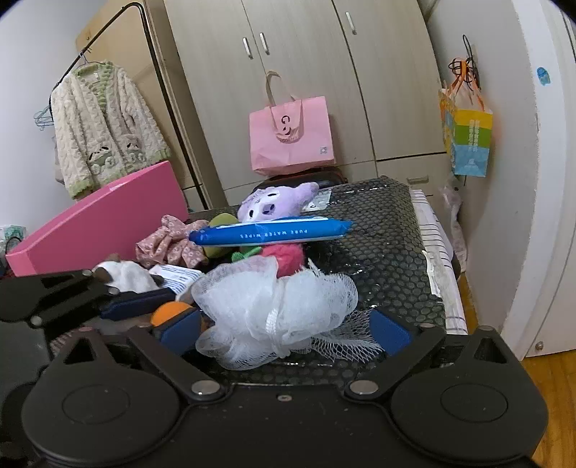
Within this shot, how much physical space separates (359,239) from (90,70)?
4.574 feet

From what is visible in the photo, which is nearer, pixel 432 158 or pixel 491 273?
pixel 491 273

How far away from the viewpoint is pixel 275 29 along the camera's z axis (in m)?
0.793

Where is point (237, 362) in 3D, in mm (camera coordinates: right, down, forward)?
(-26, 64, 142)

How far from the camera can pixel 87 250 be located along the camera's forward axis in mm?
263

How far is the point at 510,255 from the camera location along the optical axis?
527 mm

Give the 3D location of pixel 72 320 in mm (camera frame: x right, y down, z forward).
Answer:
(-133, 44, 126)

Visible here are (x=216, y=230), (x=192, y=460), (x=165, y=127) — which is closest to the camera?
(x=192, y=460)

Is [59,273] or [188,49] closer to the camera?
[59,273]

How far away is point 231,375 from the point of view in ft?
0.479

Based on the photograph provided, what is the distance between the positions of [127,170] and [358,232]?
1.137 m

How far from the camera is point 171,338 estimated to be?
0.315 feet

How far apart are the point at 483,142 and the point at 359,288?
2.113ft

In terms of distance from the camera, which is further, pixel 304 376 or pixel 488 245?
pixel 488 245

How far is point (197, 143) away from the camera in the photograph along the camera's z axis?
1287 millimetres

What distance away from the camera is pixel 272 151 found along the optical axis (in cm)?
94.8

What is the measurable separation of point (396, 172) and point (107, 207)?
3.434ft

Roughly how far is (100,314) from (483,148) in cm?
81.1

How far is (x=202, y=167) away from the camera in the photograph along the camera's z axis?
4.377 ft

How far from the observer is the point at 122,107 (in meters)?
0.979

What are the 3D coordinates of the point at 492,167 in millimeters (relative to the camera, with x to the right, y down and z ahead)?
(589, -234, 561)

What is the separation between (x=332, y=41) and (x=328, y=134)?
400 mm

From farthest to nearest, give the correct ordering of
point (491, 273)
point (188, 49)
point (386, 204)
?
1. point (188, 49)
2. point (491, 273)
3. point (386, 204)
